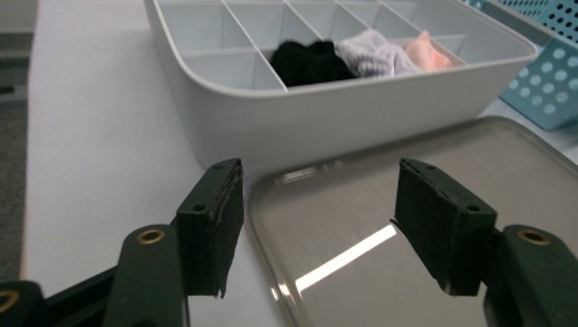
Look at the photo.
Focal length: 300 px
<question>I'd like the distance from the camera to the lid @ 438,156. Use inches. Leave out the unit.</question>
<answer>10</answer>
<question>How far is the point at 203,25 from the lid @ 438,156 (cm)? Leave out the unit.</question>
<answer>24</answer>
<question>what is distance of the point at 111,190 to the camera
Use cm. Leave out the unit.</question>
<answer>18</answer>
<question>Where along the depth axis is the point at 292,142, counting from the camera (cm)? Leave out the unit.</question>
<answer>19</answer>
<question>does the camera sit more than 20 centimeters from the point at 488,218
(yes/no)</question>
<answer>No</answer>
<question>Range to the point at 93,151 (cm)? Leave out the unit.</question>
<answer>20</answer>
